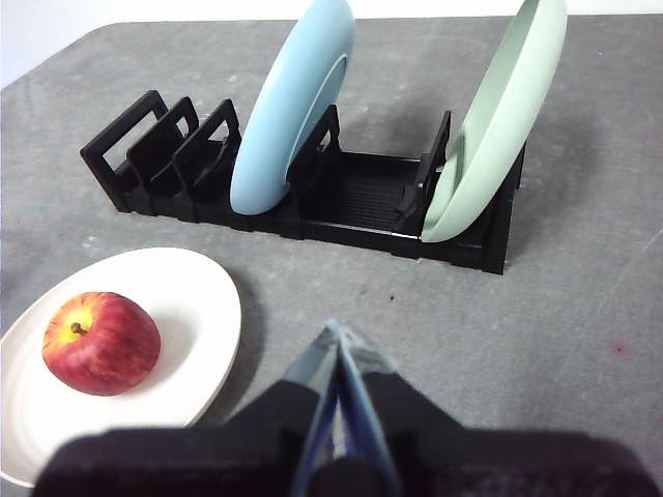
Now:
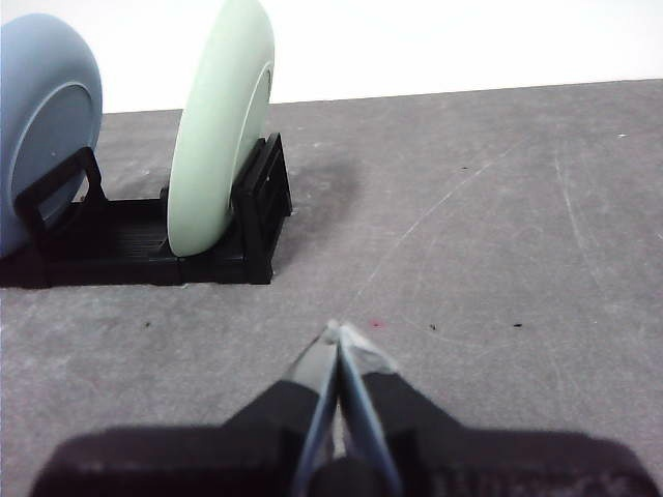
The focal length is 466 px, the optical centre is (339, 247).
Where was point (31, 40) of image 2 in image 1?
[320, 30]
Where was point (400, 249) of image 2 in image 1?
[648, 256]
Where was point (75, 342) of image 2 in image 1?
[333, 303]
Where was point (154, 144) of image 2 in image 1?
[367, 69]
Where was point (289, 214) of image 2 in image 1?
[518, 187]
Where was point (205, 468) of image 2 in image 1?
on the gripper
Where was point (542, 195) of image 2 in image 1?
out of view
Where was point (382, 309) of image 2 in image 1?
[627, 331]
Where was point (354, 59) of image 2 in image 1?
out of view
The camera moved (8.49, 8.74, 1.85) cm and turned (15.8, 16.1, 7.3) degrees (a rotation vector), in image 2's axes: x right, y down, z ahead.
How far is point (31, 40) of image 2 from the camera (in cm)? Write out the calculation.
Match in image 1: (320, 30)
Lens distortion: small
Corrected for the turn = (320, 30) rotated by (-15.8, -16.1, -7.3) degrees = (171, 177)
Shift in x = 171 - 31 = 140 px
Pixels from centre = 171 - 339 = -168 px
Depth = (focal length · move right - pixels from centre · move ahead) / shift = (466 · 8.49 - (-168) · 1.85) / 140 = (3956.34 - (-310.8)) / 140 = 4267.14 / 140 = 30.5 cm
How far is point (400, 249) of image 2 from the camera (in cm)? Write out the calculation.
Match in image 1: (648, 256)
Lens distortion: small
Corrected for the turn = (648, 256) rotated by (-15.8, -16.1, -7.3) degrees = (498, 351)
Shift in y = 351 - 249 = 102 px
Pixels from centre = 351 - 247 = 104 px
Depth = (focal length · move down - pixels from centre · move ahead) / shift = (466 · 8.74 - 104 · 1.85) / 102 = (4072.84 - 192.4) / 102 = 3880.44 / 102 = 38.0 cm
